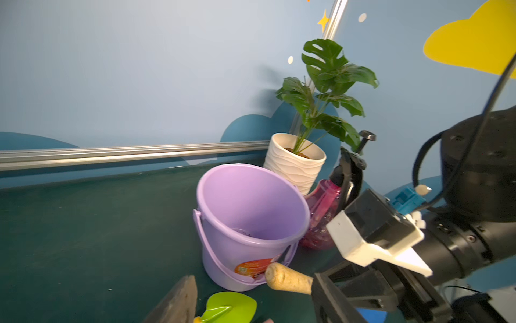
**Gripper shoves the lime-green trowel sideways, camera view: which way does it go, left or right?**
left

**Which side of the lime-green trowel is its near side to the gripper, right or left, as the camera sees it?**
right

